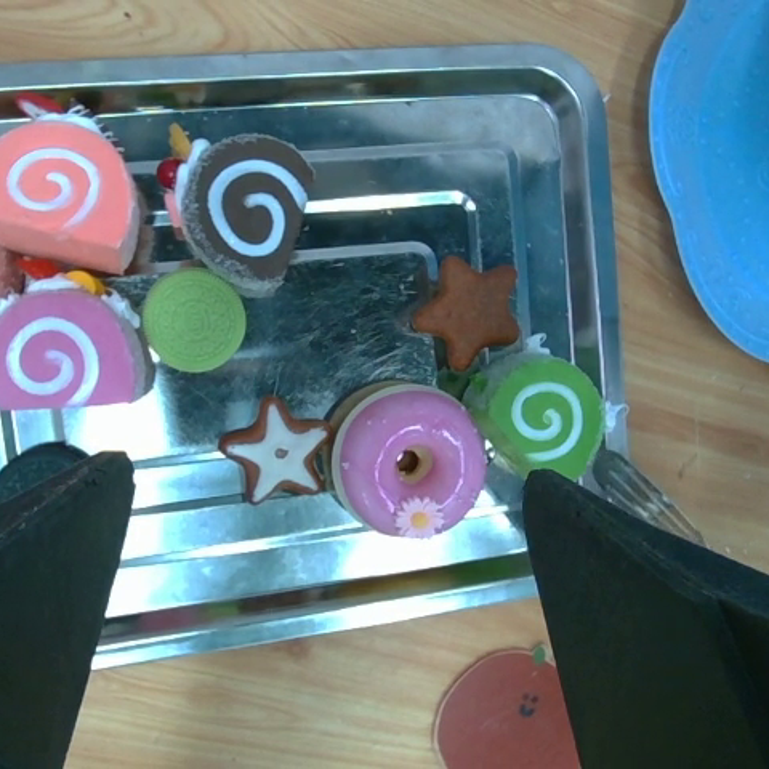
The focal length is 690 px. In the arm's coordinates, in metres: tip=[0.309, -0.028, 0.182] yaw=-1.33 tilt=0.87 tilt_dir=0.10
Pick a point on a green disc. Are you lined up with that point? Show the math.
Green disc: at (191, 305)
Going straight down, the gripper lands at: (271, 427)
Gap right in the picture: about -0.036 m
Gap up in the picture: about 0.052 m
Picture right, in the arm's axes = (cos(yaw), sin(yaw)) = (cos(-1.33), sin(-1.33)) = (0.238, -0.971)
Picture up, in the arm's axes = (-sin(yaw), cos(yaw)) = (0.971, 0.238)
Move = gap right * picture right + gap up * picture up = -0.036 * (0.238, -0.971) + 0.052 * (0.971, 0.238) = (0.042, 0.047) m
Target = tip + move = (0.309, -0.028) + (0.042, 0.047) = (0.351, 0.019) m
Distance to move = sqrt(0.042^2 + 0.047^2) = 0.063 m
Lined up (within 0.02 m)? 0.063 >= 0.02, so no
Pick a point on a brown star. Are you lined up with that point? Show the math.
Brown star: at (465, 316)
Going straight down, the gripper lands at: (271, 427)
Gap right in the picture: about 0.086 m
Gap up in the picture: about 0.051 m
Picture right, in the arm's axes = (cos(yaw), sin(yaw)) = (cos(-1.33), sin(-1.33)) = (0.238, -0.971)
Picture up, in the arm's axes = (-sin(yaw), cos(yaw)) = (0.971, 0.238)
Move = gap right * picture right + gap up * picture up = 0.086 * (0.238, -0.971) + 0.051 * (0.971, 0.238) = (0.070, -0.071) m
Target = tip + move = (0.309, -0.028) + (0.070, -0.071) = (0.379, -0.099) m
Distance to move = sqrt(0.070^2 + (-0.071)^2) = 0.100 m
Lined up (within 0.02 m)? 0.100 >= 0.02, so no
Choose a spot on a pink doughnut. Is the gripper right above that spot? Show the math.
Pink doughnut: at (409, 455)
Going straight down, the gripper lands at: (271, 427)
Gap right in the picture: about 0.063 m
Gap up in the picture: about -0.012 m
Picture right, in the arm's axes = (cos(yaw), sin(yaw)) = (cos(-1.33), sin(-1.33)) = (0.238, -0.971)
Picture up, in the arm's axes = (-sin(yaw), cos(yaw)) = (0.971, 0.238)
Move = gap right * picture right + gap up * picture up = 0.063 * (0.238, -0.971) + (-0.012) * (0.971, 0.238) = (0.003, -0.064) m
Target = tip + move = (0.309, -0.028) + (0.003, -0.064) = (0.312, -0.092) m
Distance to move = sqrt(0.003^2 + (-0.064)^2) = 0.064 m
Lined up (within 0.02 m)? 0.064 >= 0.02, so no
